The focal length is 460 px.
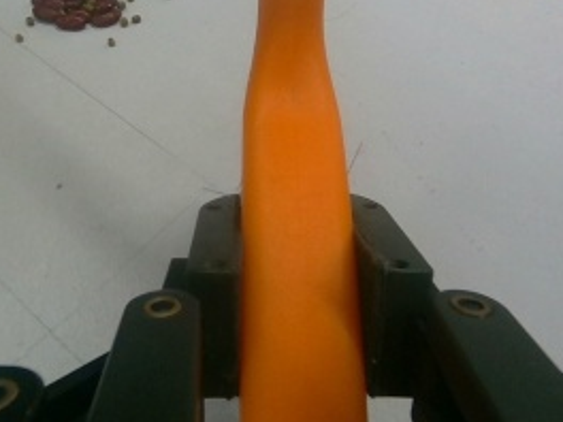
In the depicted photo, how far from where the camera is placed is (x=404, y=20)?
1.003ft

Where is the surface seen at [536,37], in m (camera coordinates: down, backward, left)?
(-0.115, -0.316, -0.167)

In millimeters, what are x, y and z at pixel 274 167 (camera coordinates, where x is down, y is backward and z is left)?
(-9, -98, 2)

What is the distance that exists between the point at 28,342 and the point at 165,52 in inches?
6.65

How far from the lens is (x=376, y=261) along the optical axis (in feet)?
0.266

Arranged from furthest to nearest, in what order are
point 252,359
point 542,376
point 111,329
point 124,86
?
point 124,86
point 111,329
point 252,359
point 542,376

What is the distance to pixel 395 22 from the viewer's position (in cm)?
30.4

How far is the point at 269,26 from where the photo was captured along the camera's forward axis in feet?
0.380

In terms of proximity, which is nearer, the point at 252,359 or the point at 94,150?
the point at 252,359

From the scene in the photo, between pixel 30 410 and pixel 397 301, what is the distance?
0.184 feet

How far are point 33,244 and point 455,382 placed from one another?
0.176 m

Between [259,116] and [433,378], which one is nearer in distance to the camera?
[433,378]

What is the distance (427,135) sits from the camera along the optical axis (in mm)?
253

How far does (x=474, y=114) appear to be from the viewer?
0.268 m

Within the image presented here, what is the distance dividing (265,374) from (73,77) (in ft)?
0.707

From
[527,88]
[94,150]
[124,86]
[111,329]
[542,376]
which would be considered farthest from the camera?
[527,88]

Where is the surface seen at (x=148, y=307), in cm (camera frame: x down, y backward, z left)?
(1.5, -7.0, 2.1)

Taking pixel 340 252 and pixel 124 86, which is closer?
pixel 340 252

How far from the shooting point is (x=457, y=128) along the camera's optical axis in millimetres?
259

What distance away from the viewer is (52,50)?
0.804ft

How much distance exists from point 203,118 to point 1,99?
0.103 meters

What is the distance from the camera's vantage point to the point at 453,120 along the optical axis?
26.3 cm

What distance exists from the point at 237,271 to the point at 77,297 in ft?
0.409
